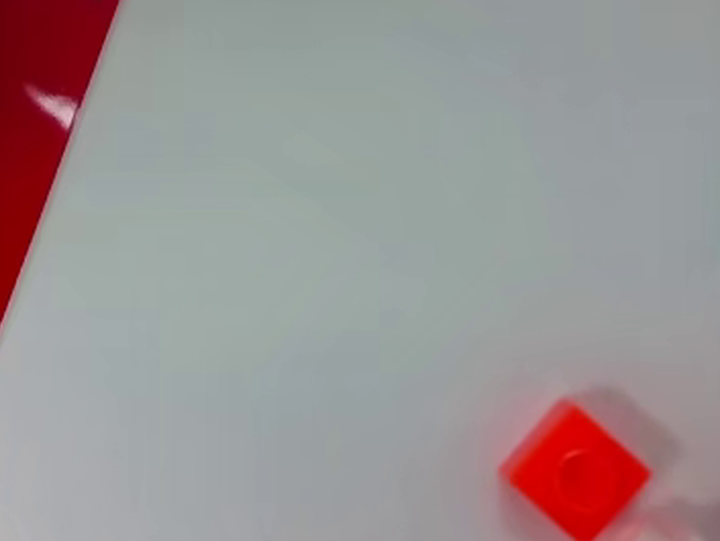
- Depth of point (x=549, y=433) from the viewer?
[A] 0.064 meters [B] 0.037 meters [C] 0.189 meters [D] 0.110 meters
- C
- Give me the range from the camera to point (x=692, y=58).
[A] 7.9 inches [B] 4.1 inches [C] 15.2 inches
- A
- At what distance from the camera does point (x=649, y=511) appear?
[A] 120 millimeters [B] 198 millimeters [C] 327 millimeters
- B
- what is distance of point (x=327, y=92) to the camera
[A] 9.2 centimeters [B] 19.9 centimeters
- B
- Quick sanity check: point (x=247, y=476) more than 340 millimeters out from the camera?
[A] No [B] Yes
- A
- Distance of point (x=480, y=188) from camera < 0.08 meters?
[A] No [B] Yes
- A
